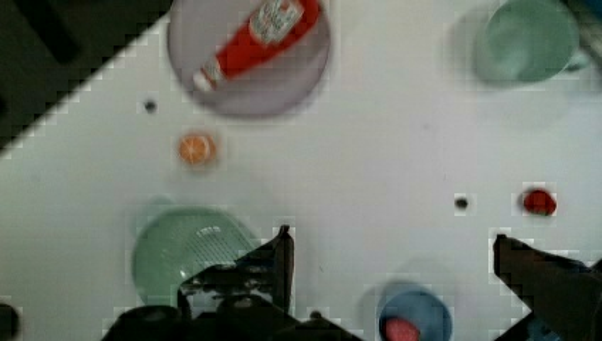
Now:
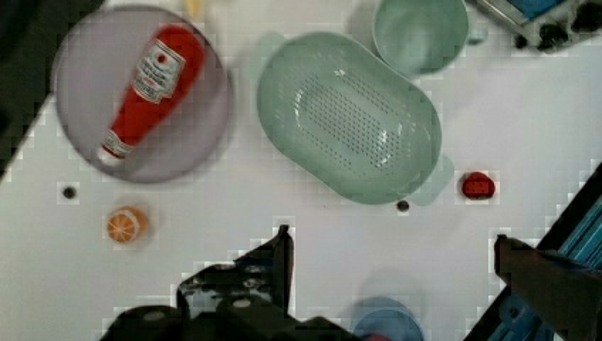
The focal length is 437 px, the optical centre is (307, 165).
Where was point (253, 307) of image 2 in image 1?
on the gripper
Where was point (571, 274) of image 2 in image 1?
on the gripper
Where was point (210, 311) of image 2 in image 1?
on the gripper
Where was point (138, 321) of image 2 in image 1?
on the gripper
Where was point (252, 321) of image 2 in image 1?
on the gripper
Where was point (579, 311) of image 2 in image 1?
on the gripper
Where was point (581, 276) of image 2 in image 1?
on the gripper
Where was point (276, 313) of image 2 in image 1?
on the gripper
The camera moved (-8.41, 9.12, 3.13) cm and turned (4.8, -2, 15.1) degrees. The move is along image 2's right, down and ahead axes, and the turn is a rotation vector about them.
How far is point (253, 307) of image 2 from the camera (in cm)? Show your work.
Same point in image 1: it moves with the camera, so can't triangulate
Depth ≈ 10.0 cm
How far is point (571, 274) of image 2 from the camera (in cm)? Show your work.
Same point in image 1: it moves with the camera, so can't triangulate
Depth ≈ 12.5 cm
